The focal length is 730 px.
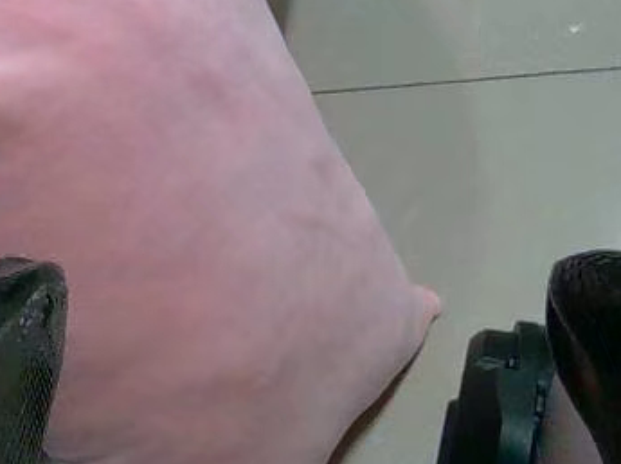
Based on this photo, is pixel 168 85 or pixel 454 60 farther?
pixel 454 60

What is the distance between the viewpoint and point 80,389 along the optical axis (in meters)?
0.33

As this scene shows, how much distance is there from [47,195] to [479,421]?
194 mm

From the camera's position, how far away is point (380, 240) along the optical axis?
0.46m

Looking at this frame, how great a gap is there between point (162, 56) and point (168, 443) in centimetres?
18.3

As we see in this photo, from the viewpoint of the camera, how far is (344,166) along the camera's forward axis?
0.44m

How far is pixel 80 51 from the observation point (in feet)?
0.99

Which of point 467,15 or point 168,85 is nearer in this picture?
point 168,85

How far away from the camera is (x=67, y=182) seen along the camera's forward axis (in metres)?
0.30

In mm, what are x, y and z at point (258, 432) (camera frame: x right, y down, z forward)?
(-28, 105, 385)

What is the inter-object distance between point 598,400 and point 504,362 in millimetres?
109

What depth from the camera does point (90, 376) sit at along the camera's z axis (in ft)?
1.06

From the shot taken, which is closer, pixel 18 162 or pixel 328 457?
pixel 18 162

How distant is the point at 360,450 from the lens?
1.647ft

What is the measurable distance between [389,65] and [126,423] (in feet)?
1.61

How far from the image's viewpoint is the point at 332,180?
1.362 feet

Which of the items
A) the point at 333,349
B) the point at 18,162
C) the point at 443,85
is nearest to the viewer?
the point at 18,162

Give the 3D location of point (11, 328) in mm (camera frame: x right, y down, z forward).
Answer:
(-32, 10, 77)

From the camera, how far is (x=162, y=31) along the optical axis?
32.3 centimetres

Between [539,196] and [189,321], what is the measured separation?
1.216 ft

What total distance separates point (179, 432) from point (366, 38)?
1.682ft

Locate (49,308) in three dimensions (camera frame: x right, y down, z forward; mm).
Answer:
(-34, 10, 93)

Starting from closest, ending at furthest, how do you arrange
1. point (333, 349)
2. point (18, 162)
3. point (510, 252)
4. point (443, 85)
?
1. point (18, 162)
2. point (333, 349)
3. point (510, 252)
4. point (443, 85)
